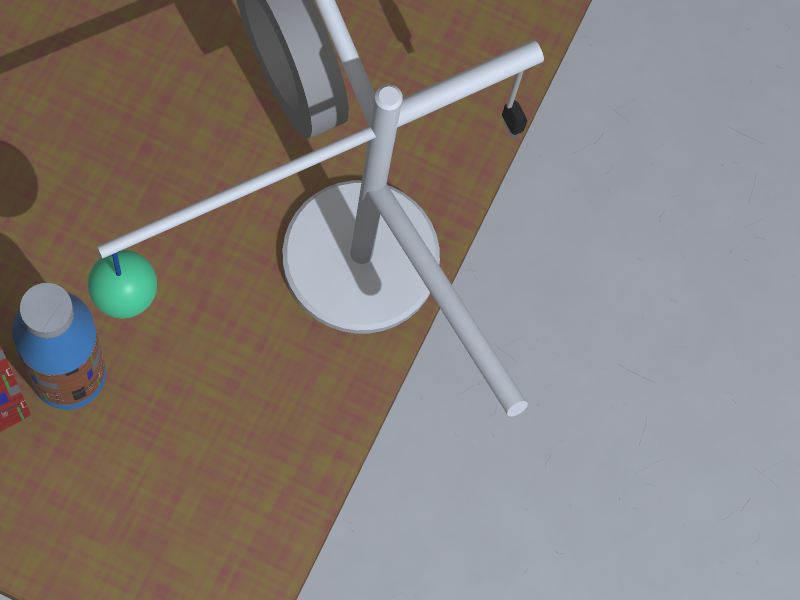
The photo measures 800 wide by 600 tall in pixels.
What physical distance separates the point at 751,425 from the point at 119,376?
1.029 m

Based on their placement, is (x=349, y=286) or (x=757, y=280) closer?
(x=349, y=286)

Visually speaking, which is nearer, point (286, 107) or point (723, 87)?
point (286, 107)

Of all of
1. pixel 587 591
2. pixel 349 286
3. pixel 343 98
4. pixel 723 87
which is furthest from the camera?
pixel 723 87

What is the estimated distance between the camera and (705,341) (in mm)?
2224

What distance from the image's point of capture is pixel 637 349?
221.6 centimetres

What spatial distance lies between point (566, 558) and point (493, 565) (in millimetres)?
77

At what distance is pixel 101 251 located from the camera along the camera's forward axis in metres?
1.104

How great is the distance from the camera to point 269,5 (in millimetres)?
1167

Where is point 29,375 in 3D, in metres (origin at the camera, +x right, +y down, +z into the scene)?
(-0.231, 0.047, 1.280)

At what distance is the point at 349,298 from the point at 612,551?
0.879 meters

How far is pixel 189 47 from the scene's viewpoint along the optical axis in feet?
4.629

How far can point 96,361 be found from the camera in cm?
127.8

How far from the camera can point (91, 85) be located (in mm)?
1398

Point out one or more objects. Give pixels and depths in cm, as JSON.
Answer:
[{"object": "plug", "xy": [514, 119], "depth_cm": 121.7}, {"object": "ball", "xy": [123, 287], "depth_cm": 115.6}]

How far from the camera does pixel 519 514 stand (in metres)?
2.155

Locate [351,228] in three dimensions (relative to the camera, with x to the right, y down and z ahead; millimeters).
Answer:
(-32, -48, 1367)

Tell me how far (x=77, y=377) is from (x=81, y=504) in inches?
3.87
